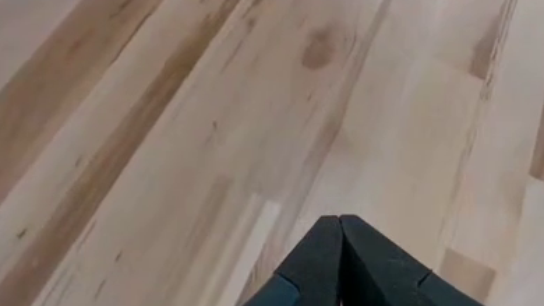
Prompt: Need depth of the surface at <53, 227> from the camera. A rough figure will do.
Response: ~24 centimetres

Prompt: Not the pixel distance, the real one: how far is the surface at <408, 32> from the surface at <133, 125>? A rough figure will do.
Response: ~20 centimetres

Prompt: Give me the range from the camera to the surface at <155, 70>. A rough figure will do.
Response: ~28 centimetres

Prompt: What's the depth of the surface at <133, 125> in this frame? A rough figure will do.
Response: ~27 centimetres

Prompt: How far would I have to move to get from the surface at <120, 53> to the surface at <229, 113> in a straight line? A rough figure will do.
Response: ~8 centimetres

Prompt: does the surface at <112, 232> sit closer to the lens than the surface at <120, 53> does
Yes or no?
Response: Yes

Prompt: Tell me how far into the scene the surface at <408, 32> sits, measured from the camera. A rough figure will do.
Response: ~32 centimetres

